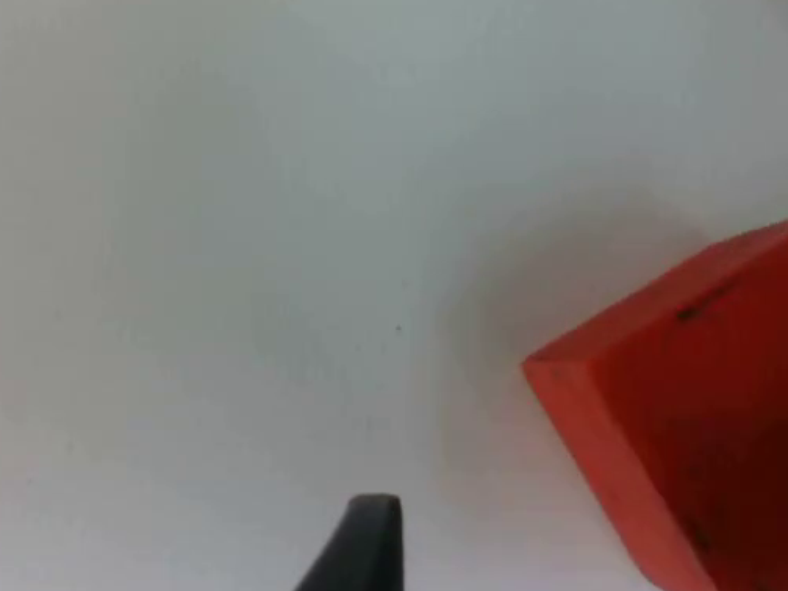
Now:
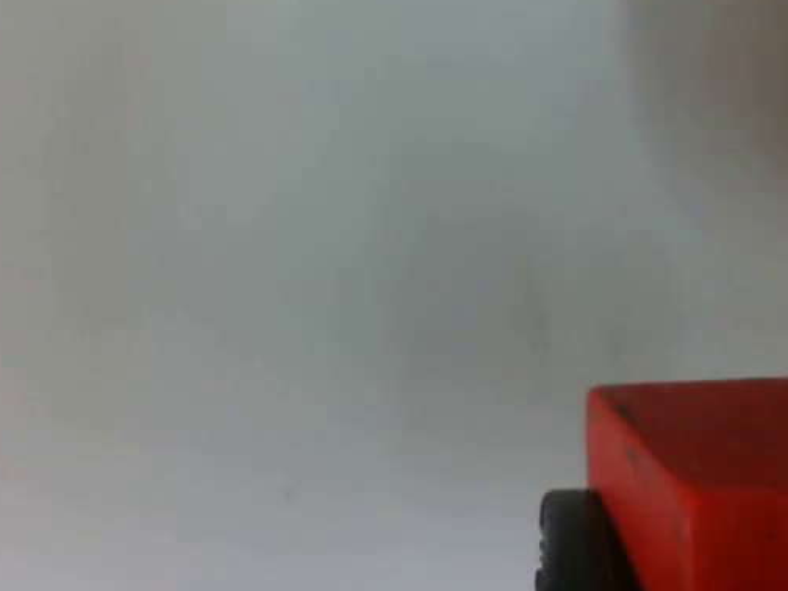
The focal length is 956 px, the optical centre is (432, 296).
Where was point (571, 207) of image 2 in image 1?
[678, 40]
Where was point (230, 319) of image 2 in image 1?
[334, 160]
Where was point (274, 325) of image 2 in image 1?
[377, 166]
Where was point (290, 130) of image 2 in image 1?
out of view
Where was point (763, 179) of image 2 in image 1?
out of view
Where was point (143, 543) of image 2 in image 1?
[257, 380]
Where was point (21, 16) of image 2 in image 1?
out of view
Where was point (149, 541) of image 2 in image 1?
[263, 378]
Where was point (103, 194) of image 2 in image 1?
[206, 36]
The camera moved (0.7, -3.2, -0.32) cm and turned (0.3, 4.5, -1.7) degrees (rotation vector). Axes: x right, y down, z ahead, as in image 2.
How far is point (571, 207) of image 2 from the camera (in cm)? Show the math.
Match in image 1: (678, 40)
Lens distortion: small
With the camera's turn undone = (678, 40) rotated by (-0.3, -4.5, 1.7) degrees = (606, 56)
Shift in y = 56 - 207 = -151 px
Pixels from centre = 56 - 296 = -240 px
Depth = (focal length × move down - pixels from centre × move ahead) / shift = (956 × (-3.2) - (-240) × (-0.32)) / (-151) = (-3059.2 - 76.8) / (-151) = -3136 / (-151) = 20.8 cm
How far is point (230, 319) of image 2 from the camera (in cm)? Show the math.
Match in image 1: (334, 160)
Lens distortion: small
With the camera's turn undone = (334, 160) rotated by (-0.3, -4.5, 1.7) degrees = (262, 160)
Shift in y = 160 - 319 = -159 px
Pixels from centre = 160 - 296 = -136 px
Depth = (focal length × move down - pixels from centre × move ahead) / shift = (956 × (-3.2) - (-136) × (-0.32)) / (-159) = (-3059.2 - 43.52) / (-159) = -3102.72 / (-159) = 19.5 cm
